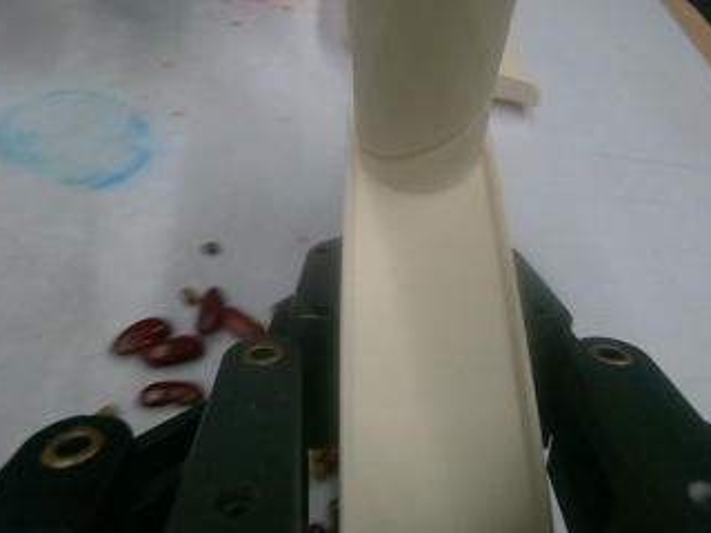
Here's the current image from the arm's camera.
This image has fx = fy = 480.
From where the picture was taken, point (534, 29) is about 30 centimetres away.
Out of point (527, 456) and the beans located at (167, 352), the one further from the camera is the beans located at (167, 352).
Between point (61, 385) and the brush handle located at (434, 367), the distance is 10 centimetres.
